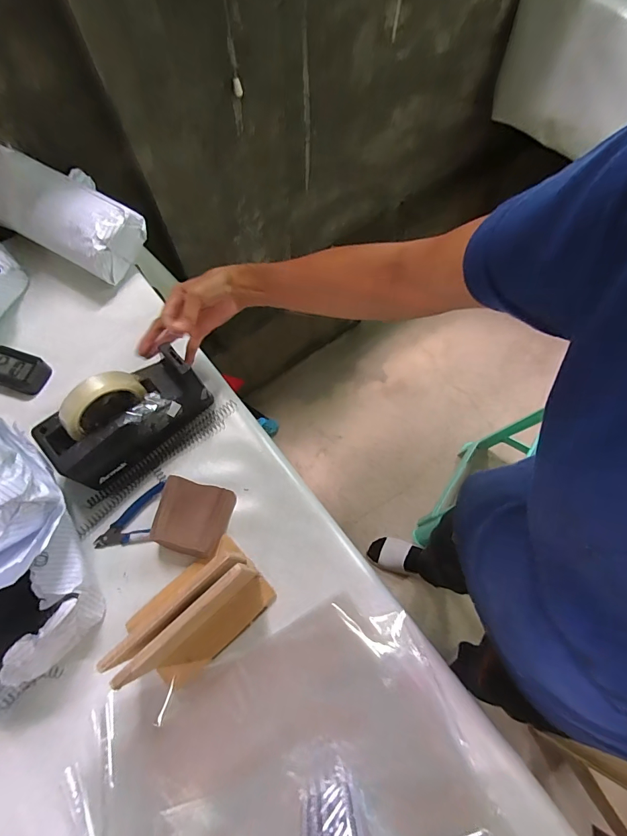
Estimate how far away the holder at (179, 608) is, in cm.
42.1
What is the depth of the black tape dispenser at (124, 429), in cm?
49.4
